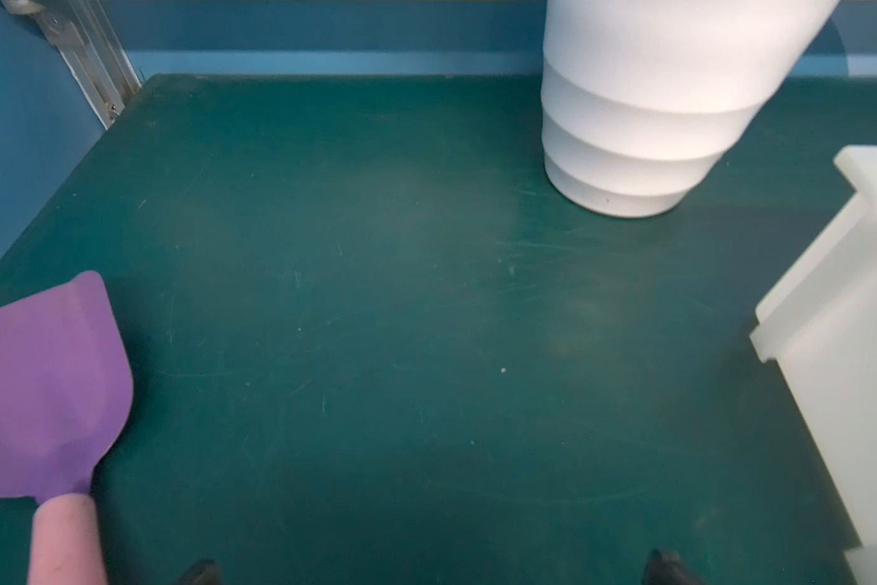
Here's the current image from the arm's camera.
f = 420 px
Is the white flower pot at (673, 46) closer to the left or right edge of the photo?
right
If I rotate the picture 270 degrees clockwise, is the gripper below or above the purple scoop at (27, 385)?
above
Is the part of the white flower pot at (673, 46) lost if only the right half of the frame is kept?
no
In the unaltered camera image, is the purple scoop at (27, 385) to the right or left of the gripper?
left
